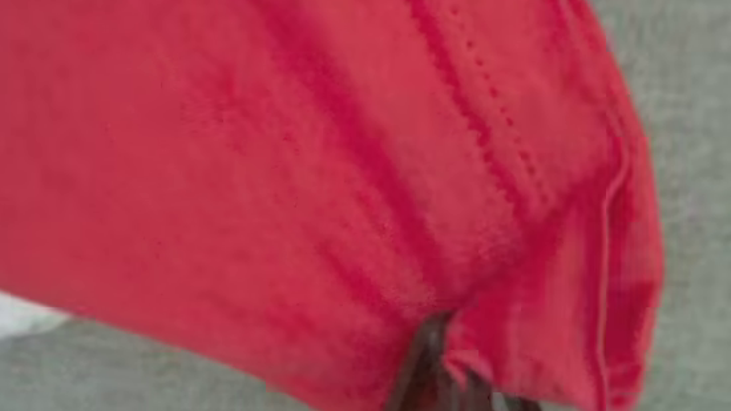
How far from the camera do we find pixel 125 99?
93mm

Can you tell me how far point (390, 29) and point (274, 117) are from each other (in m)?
0.019

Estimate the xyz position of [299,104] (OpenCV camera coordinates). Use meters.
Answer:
(-0.008, -0.013, 0.089)

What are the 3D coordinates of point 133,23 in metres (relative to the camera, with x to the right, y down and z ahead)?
(-0.030, -0.024, 0.091)

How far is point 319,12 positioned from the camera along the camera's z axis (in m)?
0.084

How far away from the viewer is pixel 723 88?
86 millimetres

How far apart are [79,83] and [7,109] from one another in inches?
0.46

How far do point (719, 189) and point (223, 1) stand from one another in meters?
0.072

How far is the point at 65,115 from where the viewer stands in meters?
0.096

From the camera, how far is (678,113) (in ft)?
0.286

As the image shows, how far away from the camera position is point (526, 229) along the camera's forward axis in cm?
8.6

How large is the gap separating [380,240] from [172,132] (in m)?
0.032

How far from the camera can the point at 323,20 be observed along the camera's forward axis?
85 mm

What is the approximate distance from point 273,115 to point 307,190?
0.011 m

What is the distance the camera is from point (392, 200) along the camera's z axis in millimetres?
88

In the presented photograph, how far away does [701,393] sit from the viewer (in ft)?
0.304

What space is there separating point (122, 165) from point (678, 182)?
7.8 cm

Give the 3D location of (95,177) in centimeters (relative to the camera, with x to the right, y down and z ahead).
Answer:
(-3.8, -0.4, 9.7)
